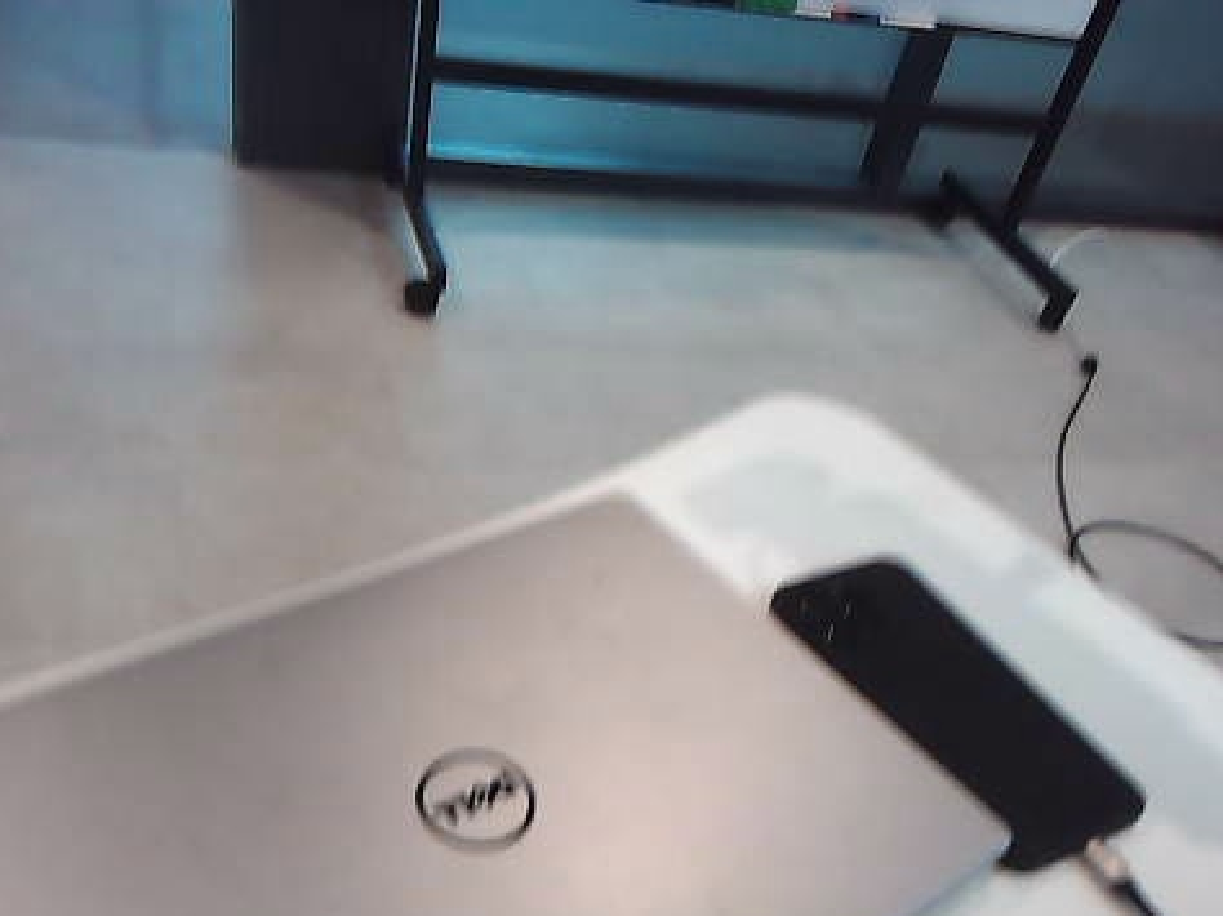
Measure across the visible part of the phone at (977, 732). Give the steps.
Actual size: about 15.8 cm
Opposite edges: (822, 577), (1088, 843)
Size in the image = sqrt((1088 - 822)^2 + (843 - 577)^2) = 376 px
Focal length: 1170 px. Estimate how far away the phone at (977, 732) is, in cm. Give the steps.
Distance = focal length * actual size / size in the image = 1170 * 15.8 / 376 = 49.2 cm
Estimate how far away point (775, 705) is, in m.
0.454
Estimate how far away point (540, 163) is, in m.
2.390
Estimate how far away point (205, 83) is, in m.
2.495
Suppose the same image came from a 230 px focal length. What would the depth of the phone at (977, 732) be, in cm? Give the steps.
Distance = focal length * actual size / size in the image = 230 * 15.8 / 376 = 9.7 cm
